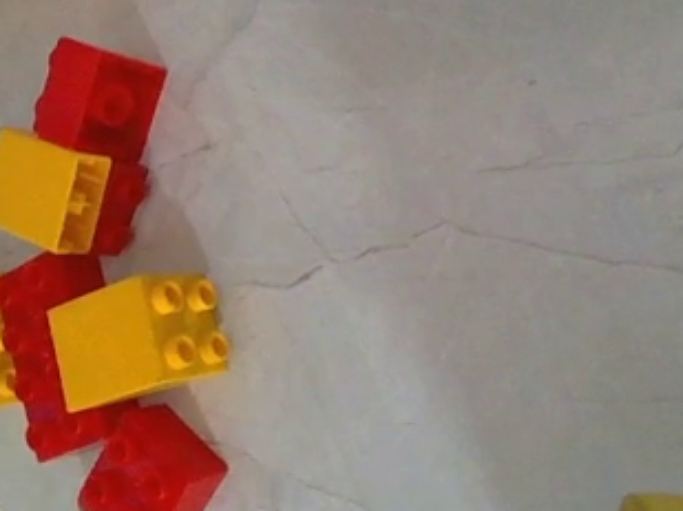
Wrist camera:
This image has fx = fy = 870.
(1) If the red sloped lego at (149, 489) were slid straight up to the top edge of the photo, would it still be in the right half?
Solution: no
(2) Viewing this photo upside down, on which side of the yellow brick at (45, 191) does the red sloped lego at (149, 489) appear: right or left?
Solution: left
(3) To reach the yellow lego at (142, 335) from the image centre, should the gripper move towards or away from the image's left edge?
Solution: towards
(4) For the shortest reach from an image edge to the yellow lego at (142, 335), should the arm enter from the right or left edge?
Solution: left
